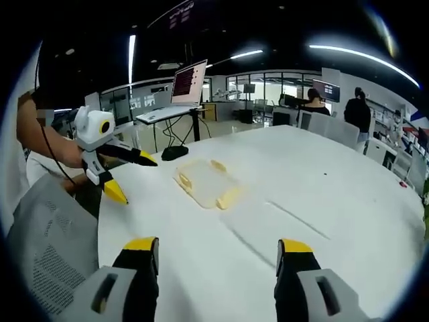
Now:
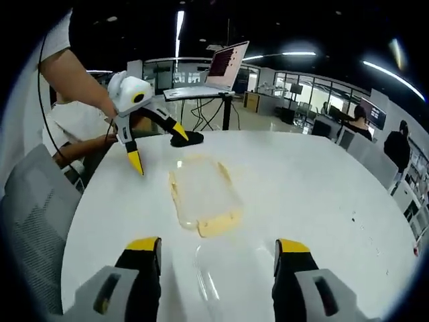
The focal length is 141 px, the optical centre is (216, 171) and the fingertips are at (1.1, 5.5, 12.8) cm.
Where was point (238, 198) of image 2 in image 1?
[235, 180]
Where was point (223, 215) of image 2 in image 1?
[230, 192]
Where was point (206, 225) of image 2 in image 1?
[222, 200]
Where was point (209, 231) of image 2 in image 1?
[226, 203]
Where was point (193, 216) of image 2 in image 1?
[209, 198]
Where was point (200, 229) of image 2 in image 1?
[220, 204]
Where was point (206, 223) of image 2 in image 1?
[221, 199]
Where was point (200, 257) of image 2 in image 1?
[227, 220]
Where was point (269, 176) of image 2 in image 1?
[251, 162]
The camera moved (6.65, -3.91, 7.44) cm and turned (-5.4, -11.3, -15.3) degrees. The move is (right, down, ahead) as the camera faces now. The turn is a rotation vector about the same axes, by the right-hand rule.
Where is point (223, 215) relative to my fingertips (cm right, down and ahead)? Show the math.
Match in image 1: (230, 192)
Lens distortion: small
Corrected for the turn = (230, 192) rotated by (5.4, 11.3, 15.3) degrees = (254, 186)
Disparity in x = 254 - 223 = 31 px
Pixels from centre = 254 - 216 = 38 px
Depth = (focal length * move right - pixels from centre * move ahead) / disparity = (141 * 6.65 - 38 * 7.44) / 31 = (937.65 - 282.72) / 31 = 654.93 / 31 = 21.1 cm
Right of the camera = (x - centre x) * depth / focal length = (223 - 216) * 21.1 / 141 = 1.0 cm
Down from the camera = (y - centre y) * depth / focal length = (215 - 171) * 21.1 / 141 = 6.6 cm
Offset = (right, down, depth) - fingertips = (1.0, 6.6, 21.1) - (1.1, 5.5, 12.8) = (-0.1, 1.1, 8.3) cm
Between the fingers? no
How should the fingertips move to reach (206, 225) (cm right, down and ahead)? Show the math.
Match in image 1: (222, 200)
Lens distortion: small
Corrected for the turn = (222, 200) rotated by (5.4, 11.3, 15.3) degrees = (244, 191)
Disparity in x = 244 - 206 = 38 px
Pixels from centre = 244 - 216 = 28 px
Depth = (focal length * move right - pixels from centre * move ahead) / disparity = (141 * 6.65 - 28 * 7.44) / 38 = (937.65 - 208.32) / 38 = 729.33 / 38 = 19.2 cm
Right of the camera ≈ -1.4 cm
Down from the camera ≈ 7.7 cm
Offset = (right, down, depth) - fingertips = (-1.4, 7.7, 19.2) - (1.1, 5.5, 12.8) = (-2.5, 2.2, 6.4) cm
Between the fingers? no
